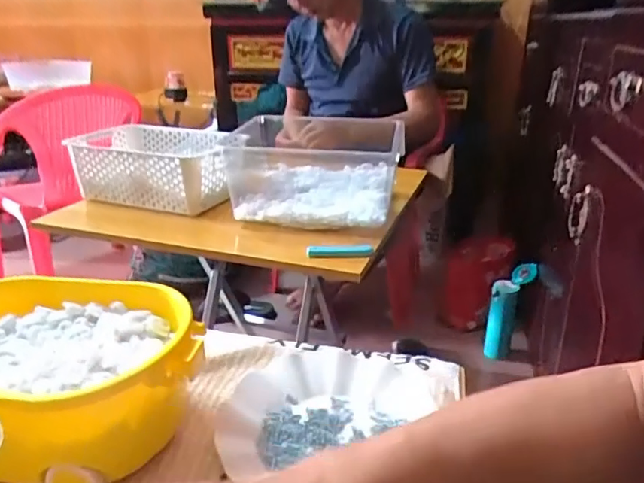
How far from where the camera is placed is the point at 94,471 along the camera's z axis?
38.0 cm

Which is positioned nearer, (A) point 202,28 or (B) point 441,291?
(B) point 441,291

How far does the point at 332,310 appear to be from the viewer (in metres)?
1.547

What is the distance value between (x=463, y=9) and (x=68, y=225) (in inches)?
51.89

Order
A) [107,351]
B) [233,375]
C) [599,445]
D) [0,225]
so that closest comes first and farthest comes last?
1. [599,445]
2. [107,351]
3. [233,375]
4. [0,225]

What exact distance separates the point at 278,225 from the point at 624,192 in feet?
1.669

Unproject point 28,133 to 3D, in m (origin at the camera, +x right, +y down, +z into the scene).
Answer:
(-0.774, -0.285, 1.414)

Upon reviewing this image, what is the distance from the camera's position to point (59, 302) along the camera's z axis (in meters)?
0.492

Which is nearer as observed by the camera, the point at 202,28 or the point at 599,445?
the point at 599,445

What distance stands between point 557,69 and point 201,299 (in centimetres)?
116.9

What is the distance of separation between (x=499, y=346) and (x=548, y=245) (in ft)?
0.988

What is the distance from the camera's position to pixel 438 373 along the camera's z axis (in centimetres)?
52.8

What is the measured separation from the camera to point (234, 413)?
448mm

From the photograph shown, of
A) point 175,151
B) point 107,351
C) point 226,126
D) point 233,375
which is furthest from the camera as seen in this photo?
point 226,126

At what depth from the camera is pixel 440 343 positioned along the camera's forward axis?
4.943 feet

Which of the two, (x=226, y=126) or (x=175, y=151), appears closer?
(x=175, y=151)

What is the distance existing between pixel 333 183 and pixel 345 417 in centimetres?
64.1

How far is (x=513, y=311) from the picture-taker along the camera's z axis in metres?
1.364

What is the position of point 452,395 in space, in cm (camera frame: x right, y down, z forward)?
(12.1, 14.2, 49.4)

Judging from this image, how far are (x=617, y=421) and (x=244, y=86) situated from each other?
1675 mm

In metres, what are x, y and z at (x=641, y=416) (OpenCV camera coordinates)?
(0.196, 0.107, 0.327)

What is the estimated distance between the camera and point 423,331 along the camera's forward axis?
155.8 centimetres

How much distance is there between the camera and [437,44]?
1.646 m
